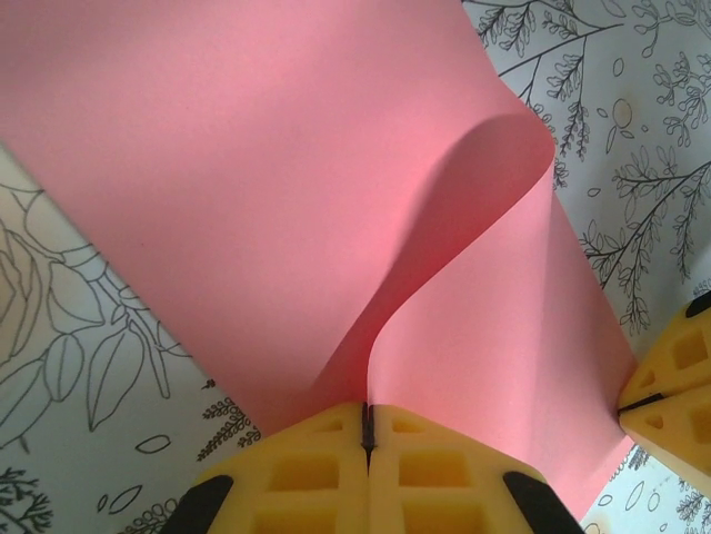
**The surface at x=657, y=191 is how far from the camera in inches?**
approx. 5.6 inches

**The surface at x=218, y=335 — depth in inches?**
approx. 3.3 inches

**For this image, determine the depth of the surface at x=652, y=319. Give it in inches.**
approx. 5.6 inches

